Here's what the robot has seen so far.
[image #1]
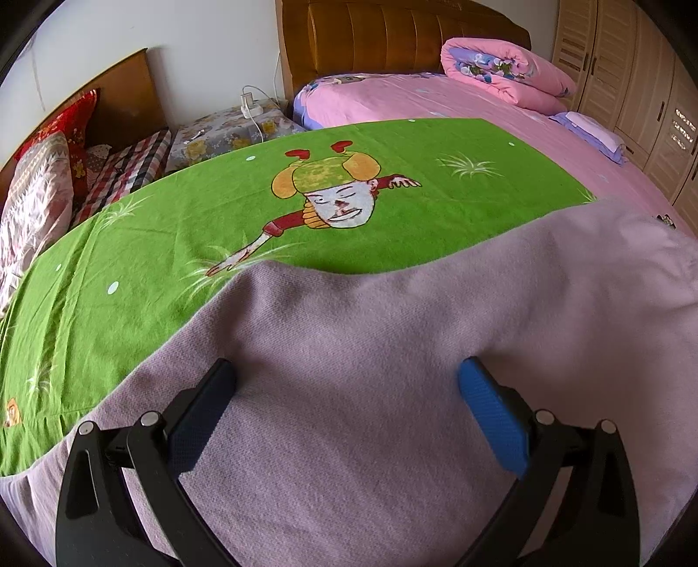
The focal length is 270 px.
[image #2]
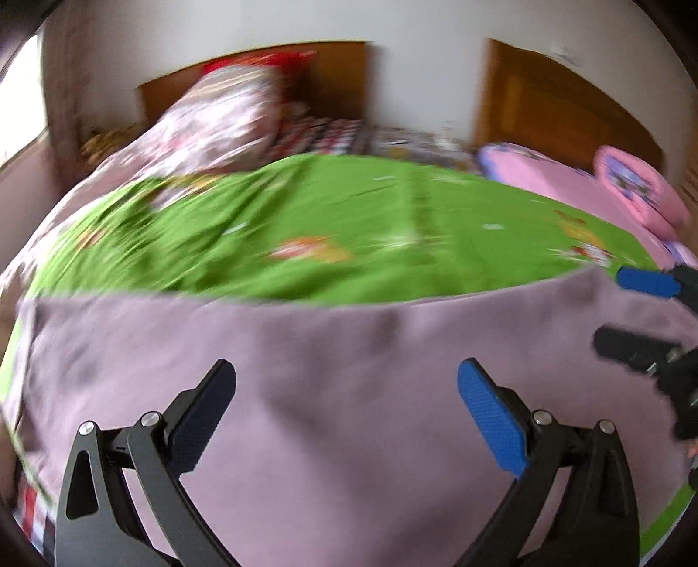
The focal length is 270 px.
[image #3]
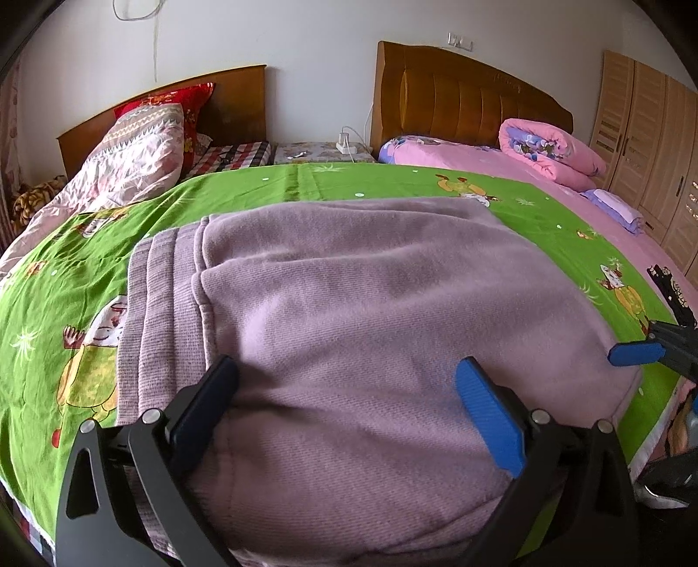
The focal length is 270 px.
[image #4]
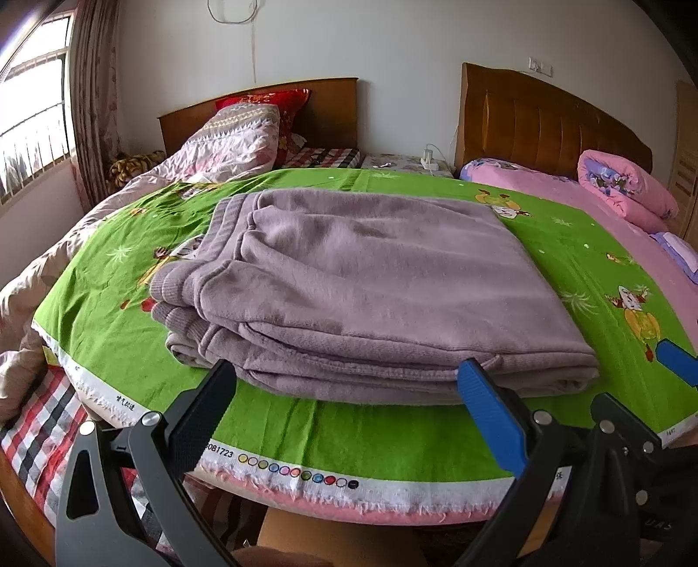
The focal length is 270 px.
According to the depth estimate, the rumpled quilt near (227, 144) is 108 centimetres from the camera.
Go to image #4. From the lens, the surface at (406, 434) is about 14 centimetres away.
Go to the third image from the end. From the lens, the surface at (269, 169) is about 35 centimetres away.
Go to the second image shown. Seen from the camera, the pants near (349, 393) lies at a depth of 14 centimetres.
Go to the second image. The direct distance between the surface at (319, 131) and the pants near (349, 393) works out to 121 centimetres.
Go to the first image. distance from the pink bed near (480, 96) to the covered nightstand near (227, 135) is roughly 102 centimetres
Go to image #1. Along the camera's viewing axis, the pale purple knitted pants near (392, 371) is 11 centimetres out.
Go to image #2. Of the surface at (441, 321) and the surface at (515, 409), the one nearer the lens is the surface at (515, 409).
